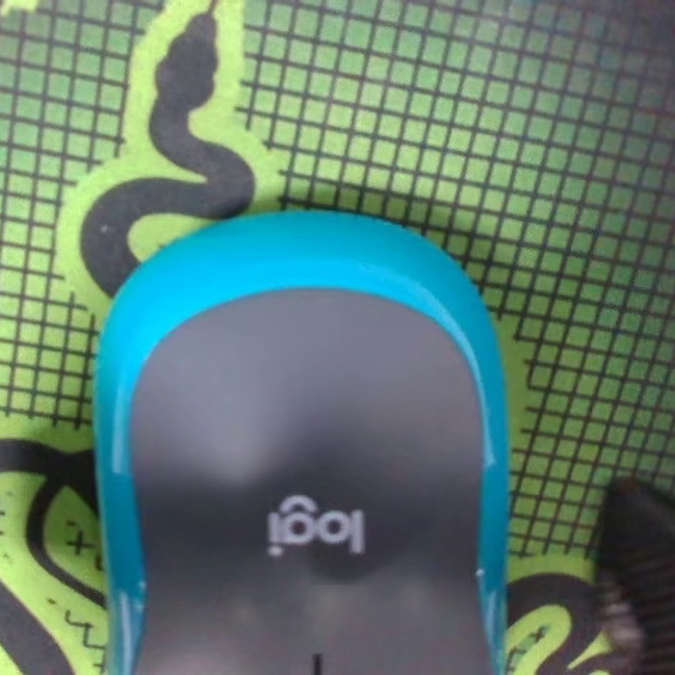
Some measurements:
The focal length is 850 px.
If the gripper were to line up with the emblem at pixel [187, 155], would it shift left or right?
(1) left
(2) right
1
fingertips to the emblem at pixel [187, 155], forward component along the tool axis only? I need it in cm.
2.1cm
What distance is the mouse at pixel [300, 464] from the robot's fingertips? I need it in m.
0.030m
